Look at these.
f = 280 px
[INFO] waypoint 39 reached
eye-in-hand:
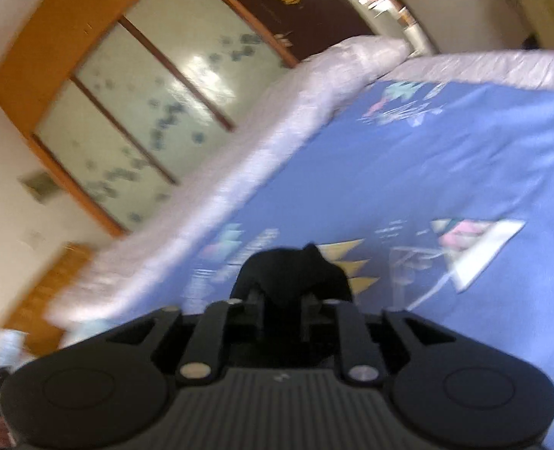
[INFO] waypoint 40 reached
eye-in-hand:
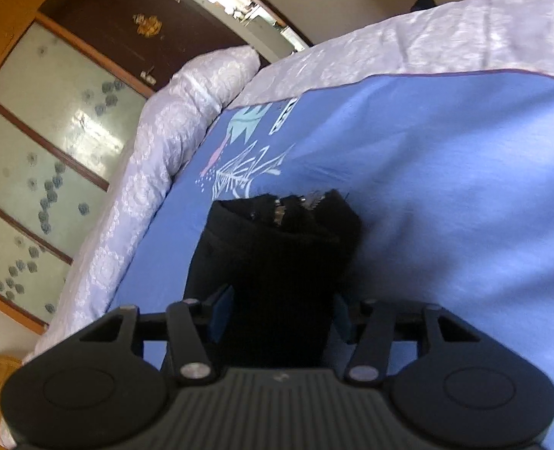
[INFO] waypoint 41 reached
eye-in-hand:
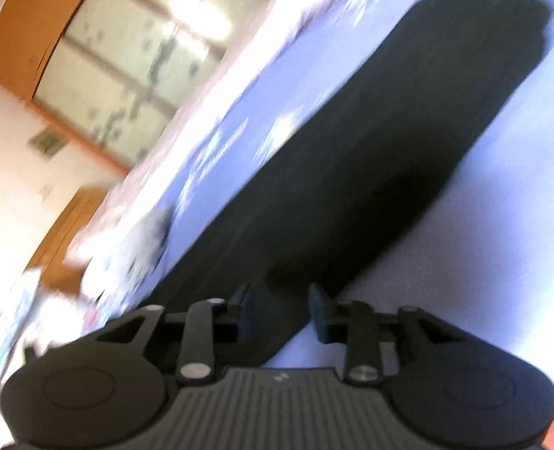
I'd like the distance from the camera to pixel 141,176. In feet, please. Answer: 5.2
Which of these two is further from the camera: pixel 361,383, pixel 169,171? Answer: pixel 169,171
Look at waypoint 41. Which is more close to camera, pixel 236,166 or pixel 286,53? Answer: pixel 236,166
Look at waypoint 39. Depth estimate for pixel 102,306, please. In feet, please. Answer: 3.6
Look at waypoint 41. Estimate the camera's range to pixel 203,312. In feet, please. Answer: 0.3
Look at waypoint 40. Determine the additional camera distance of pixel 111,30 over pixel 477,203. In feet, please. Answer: 5.0
